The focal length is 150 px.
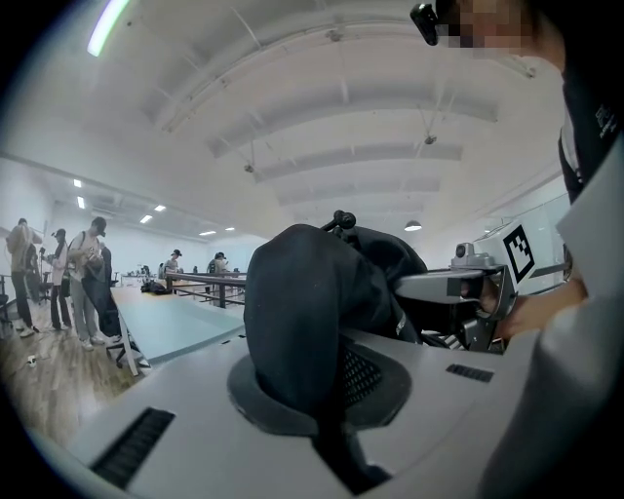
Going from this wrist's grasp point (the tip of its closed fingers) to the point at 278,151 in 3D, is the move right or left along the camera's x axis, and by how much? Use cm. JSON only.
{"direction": "left", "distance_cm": 81.6}

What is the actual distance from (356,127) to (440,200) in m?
4.154

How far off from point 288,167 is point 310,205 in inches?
75.55

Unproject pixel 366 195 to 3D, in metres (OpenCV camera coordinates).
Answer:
(1.780, -1.838, 4.584)

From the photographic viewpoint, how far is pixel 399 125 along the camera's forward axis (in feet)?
7.015

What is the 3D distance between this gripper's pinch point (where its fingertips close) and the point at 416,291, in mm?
118

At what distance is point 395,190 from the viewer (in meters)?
4.221

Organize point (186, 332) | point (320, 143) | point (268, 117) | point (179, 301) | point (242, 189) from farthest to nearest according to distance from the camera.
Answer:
point (242, 189) > point (320, 143) > point (268, 117) > point (179, 301) > point (186, 332)

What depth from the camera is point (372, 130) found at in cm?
239.4

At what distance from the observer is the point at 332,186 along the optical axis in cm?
445.0

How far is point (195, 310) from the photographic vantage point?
1.072m

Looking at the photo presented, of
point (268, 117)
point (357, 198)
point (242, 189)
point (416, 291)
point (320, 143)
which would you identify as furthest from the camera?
point (357, 198)

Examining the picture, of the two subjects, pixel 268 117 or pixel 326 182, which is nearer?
pixel 268 117

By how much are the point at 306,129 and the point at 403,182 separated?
3018 mm

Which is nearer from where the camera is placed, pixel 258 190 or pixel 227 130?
pixel 227 130

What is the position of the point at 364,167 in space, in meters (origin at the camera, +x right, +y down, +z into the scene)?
(1.378, -2.235, 3.523)

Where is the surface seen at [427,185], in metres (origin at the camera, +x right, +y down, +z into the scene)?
(3.640, -2.060, 3.760)

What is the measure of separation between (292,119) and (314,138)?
0.758m

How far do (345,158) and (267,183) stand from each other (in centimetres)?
256.0

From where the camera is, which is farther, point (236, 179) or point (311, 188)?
point (311, 188)

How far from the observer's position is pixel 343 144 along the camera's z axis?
2888mm

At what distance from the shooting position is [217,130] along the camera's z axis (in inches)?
80.85

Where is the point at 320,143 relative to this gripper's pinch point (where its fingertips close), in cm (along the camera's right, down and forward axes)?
(16.5, -245.6, 277.8)

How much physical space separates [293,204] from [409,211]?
4549mm

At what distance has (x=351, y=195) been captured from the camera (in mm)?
4637

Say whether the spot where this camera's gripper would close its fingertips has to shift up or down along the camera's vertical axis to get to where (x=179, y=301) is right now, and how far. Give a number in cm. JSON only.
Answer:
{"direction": "down", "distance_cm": 51.2}

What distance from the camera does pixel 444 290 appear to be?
12.5 cm
